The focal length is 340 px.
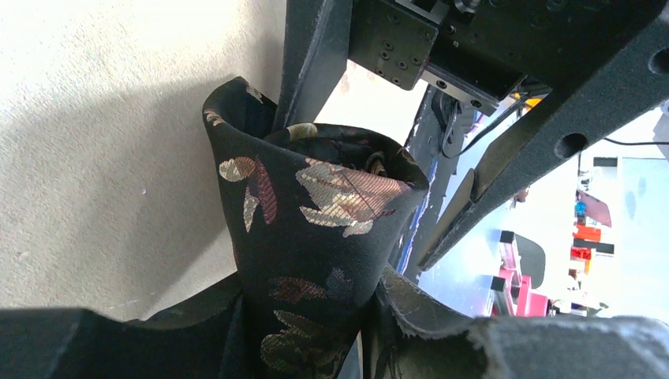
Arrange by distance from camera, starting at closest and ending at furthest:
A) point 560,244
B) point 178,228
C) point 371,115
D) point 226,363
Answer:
point 226,363 < point 178,228 < point 371,115 < point 560,244

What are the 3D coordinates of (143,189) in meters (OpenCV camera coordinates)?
(-0.075, -0.001, 0.129)

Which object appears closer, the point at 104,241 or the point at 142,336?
the point at 142,336

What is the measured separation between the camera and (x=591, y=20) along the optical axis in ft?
0.336

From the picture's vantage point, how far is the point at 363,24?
156 millimetres

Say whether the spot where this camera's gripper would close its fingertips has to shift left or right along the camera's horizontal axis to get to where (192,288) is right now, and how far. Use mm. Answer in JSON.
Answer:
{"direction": "left", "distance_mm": 58}

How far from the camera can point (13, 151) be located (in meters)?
0.098

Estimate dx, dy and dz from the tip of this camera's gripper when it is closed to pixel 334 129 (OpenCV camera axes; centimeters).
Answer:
(0.5, -5.4, 0.7)

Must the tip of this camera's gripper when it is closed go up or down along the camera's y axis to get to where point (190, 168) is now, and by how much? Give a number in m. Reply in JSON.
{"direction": "up", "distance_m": 0.035}

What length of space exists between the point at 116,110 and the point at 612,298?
144.07 inches

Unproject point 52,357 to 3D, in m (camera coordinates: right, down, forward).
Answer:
(-0.027, 0.015, 0.031)

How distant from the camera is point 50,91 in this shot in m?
0.104

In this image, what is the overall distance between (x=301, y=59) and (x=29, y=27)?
8.3 cm

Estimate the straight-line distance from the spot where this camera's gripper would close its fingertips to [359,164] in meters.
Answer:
0.042

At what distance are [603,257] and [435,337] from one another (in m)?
3.677

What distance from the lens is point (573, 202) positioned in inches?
113.10

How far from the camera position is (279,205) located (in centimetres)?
7.8

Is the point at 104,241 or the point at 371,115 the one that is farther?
the point at 371,115

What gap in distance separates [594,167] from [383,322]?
3.898 metres

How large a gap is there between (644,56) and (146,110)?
0.159 meters

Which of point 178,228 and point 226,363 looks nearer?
point 226,363

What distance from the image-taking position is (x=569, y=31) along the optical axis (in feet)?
0.357

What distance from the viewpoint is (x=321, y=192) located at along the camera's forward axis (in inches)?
2.95

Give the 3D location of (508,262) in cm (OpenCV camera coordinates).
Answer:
(41.6, 17.1, 83.0)

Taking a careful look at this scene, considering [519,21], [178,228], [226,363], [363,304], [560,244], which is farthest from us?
[560,244]

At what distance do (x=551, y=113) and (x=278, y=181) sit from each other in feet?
0.301

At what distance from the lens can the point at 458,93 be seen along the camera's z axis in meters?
0.172
